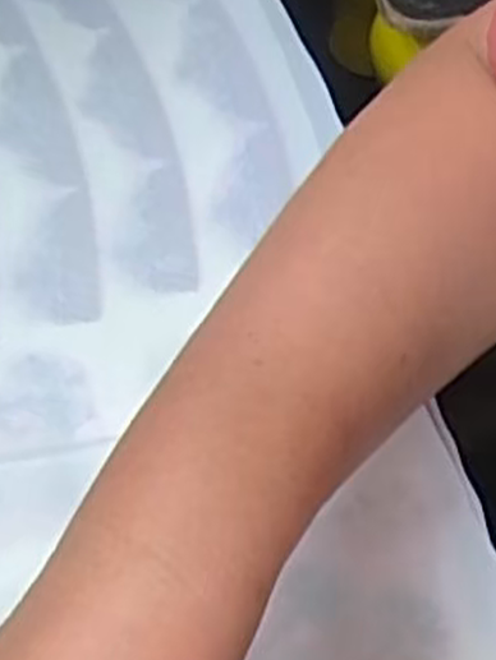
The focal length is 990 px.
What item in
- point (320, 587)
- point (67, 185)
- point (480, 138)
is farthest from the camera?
point (67, 185)

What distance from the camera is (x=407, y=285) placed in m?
0.272

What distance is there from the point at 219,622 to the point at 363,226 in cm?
11.6

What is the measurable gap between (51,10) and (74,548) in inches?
12.22

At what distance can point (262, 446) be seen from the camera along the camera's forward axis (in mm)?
236

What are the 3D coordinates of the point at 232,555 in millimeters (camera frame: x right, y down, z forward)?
(-4, 49, 223)

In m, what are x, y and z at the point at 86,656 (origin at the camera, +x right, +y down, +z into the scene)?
(-0.033, 0.066, 0.208)

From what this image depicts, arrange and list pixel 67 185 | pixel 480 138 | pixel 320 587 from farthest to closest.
pixel 67 185
pixel 320 587
pixel 480 138

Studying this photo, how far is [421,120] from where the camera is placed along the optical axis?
0.298 m

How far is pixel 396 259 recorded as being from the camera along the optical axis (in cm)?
27.4

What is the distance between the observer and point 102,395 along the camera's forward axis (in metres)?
0.380

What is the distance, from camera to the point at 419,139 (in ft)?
0.961

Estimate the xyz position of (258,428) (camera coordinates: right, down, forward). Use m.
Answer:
(0.002, 0.023, 0.238)

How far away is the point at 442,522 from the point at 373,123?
0.144 meters

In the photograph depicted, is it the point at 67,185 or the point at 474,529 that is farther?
the point at 67,185

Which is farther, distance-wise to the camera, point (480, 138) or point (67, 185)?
point (67, 185)

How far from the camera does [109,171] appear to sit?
0.427m

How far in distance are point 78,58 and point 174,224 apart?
0.105 metres

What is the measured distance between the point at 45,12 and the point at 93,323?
168mm

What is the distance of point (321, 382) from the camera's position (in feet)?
0.822

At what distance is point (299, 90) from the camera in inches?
17.65
